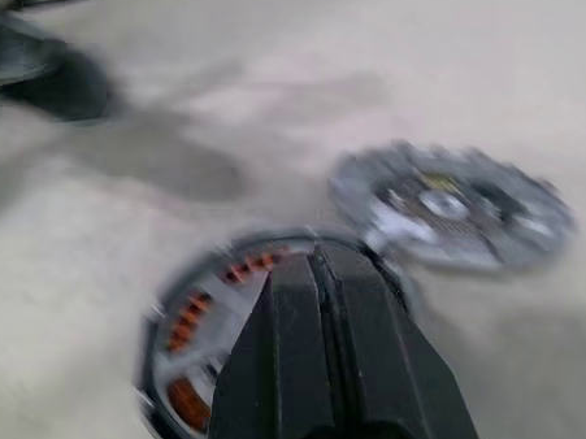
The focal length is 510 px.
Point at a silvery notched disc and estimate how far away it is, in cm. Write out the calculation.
Location: (461, 211)
Opposite edges: (331, 194), (573, 221)
Apparent size = √((573 - 331)² + (221 - 194)²) = 244 px
Real size ≈ 7.8 cm
Depth = focal length · real size / apparent size = 510 · 7.8 / 244 = 16.3 cm
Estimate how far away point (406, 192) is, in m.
0.18
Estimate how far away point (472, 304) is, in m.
0.15
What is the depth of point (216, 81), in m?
0.27
